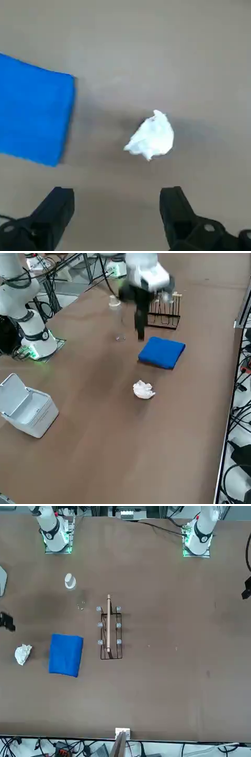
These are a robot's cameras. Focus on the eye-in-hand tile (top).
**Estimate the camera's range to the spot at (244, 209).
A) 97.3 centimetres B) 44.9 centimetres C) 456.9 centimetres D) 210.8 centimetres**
B

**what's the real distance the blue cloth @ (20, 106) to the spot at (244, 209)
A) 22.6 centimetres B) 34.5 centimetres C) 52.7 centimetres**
C

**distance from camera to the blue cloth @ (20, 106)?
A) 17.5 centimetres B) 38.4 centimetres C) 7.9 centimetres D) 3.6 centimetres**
B

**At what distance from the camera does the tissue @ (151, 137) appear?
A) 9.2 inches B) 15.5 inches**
B

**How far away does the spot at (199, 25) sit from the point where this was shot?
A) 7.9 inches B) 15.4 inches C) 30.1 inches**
B

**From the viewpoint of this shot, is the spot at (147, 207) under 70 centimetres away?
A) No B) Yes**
B

